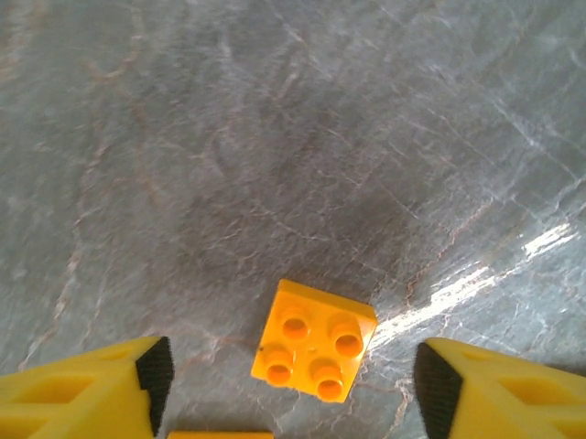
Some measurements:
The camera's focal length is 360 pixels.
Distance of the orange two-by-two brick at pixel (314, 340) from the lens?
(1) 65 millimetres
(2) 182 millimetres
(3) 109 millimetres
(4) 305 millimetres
(3)

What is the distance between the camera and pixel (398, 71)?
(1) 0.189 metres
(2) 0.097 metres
(2)

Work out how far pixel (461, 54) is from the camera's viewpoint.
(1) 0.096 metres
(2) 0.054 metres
(1)

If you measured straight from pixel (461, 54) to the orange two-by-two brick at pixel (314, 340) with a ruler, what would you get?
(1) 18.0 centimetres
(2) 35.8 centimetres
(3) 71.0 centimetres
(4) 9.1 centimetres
(4)

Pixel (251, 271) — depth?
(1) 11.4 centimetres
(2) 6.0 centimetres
(1)

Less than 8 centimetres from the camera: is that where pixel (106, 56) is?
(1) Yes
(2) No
(2)

